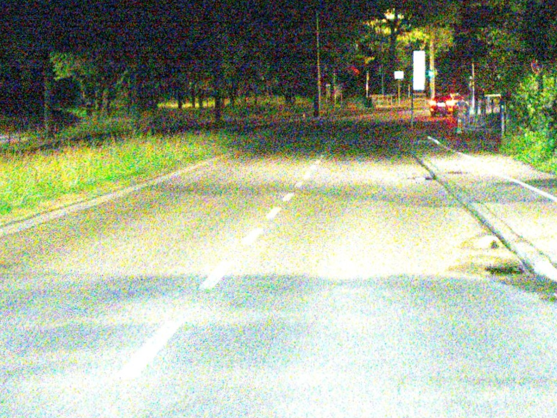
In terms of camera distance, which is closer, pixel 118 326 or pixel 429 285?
pixel 118 326

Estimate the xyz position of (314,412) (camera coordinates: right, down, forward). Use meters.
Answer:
(0.18, 1.02, 10.45)

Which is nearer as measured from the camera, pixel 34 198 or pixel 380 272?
pixel 380 272

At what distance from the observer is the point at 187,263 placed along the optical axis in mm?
20063

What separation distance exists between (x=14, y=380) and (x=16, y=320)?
3094mm

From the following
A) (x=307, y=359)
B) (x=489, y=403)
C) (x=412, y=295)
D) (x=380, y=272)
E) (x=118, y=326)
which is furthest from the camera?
(x=380, y=272)

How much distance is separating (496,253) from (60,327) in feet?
27.6

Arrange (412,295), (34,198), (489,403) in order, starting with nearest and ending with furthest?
(489,403) → (412,295) → (34,198)

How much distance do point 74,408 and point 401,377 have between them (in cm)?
219

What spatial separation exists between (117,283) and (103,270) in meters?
1.25

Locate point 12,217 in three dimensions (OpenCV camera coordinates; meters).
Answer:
(-3.32, 0.11, 26.04)

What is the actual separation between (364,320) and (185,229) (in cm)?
1014

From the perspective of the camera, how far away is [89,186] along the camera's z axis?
1375 inches

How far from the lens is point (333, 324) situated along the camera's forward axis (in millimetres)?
14762

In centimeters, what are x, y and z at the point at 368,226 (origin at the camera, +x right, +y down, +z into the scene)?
(115, 23, 2641)

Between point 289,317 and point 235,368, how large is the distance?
2.91 metres

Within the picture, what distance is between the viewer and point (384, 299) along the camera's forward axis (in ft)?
54.8

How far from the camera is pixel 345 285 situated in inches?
707

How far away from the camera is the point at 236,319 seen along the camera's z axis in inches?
599

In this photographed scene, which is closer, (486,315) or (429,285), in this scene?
(486,315)

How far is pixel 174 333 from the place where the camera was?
14116 mm

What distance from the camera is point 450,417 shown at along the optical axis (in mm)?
10361

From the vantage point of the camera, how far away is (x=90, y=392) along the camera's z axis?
36.7 feet
